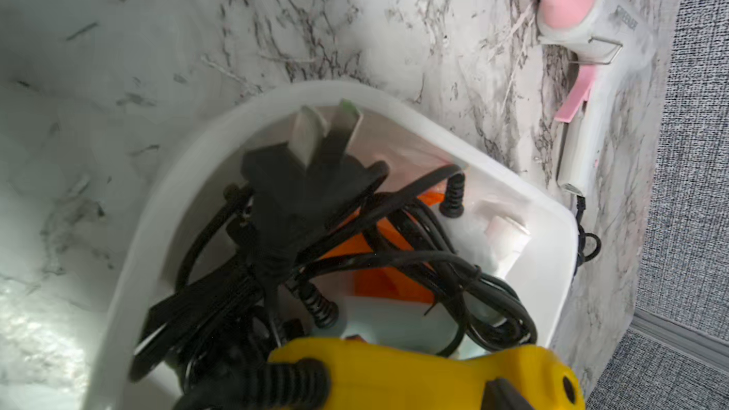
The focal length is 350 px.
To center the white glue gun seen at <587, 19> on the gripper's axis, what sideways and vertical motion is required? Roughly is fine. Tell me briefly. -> The gripper should go 14 cm right and 8 cm up.
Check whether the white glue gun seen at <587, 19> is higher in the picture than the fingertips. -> Yes.
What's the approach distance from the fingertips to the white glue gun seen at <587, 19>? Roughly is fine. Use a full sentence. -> Along the tool axis, the white glue gun seen at <587, 19> sits beyond the tool tip by 18 cm.
